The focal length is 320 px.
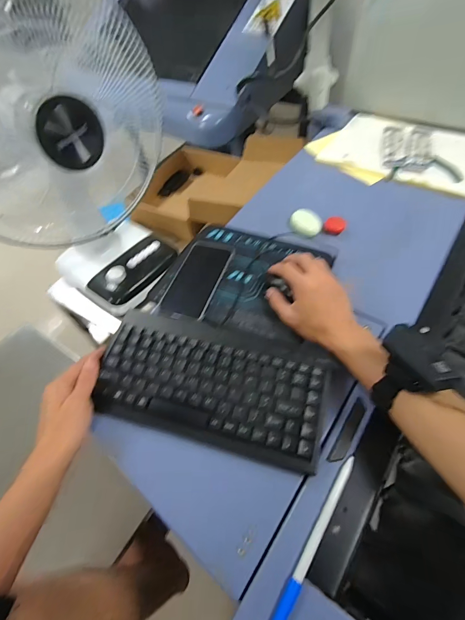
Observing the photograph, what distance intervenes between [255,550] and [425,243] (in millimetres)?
529

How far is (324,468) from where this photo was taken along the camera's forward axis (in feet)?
1.147

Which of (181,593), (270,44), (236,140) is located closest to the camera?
(181,593)

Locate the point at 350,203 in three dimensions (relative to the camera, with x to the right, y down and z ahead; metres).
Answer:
(0.239, -0.216, 0.652)

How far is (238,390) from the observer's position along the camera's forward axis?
39.0 cm

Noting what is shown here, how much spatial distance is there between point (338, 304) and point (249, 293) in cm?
14.8

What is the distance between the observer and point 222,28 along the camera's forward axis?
4.587 feet

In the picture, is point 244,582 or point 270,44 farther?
point 270,44

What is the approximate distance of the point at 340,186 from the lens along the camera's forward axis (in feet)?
2.232

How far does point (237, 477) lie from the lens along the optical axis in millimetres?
343

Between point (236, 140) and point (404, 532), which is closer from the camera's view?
point (404, 532)

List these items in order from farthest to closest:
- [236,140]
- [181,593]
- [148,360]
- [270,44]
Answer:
[236,140] > [270,44] > [181,593] > [148,360]

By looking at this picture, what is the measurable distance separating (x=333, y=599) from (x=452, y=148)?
2.736 feet

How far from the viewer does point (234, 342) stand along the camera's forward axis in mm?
433

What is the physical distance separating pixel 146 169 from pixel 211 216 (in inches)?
9.38

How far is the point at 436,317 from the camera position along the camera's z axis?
18.40 inches

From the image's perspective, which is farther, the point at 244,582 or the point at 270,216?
the point at 270,216

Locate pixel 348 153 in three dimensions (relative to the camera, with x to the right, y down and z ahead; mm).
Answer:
(260, -351, 720)

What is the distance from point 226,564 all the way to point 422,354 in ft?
0.894

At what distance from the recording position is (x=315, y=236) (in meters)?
0.623

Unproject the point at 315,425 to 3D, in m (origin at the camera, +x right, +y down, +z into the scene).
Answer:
(0.092, 0.129, 0.360)

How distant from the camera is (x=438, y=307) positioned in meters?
0.478

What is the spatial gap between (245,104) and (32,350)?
125.2cm
